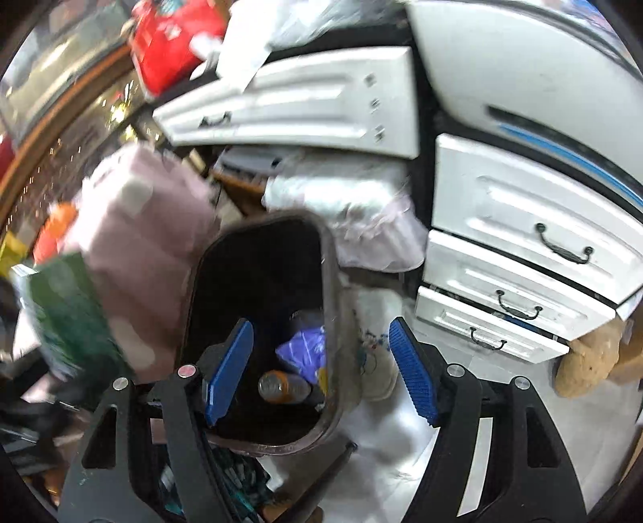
Is the camera more than 64 centimeters away from the bottle? (Y/N) N
Camera-to-pink cloth range? Round it. The depth is 25 centimeters.
Please determine how far apart the purple wrapper near (x=306, y=350) and the point at (x=420, y=252) are. Round it. Just about 29 centimeters.
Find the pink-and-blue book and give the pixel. I can't tell, because I don't see any pink-and-blue book.
Point to the trash bin, then give the depth in cm. (x=334, y=306), 25 centimeters
Need depth of the point at (x=283, y=230) from the camera. Round it. Around 35 centimeters.
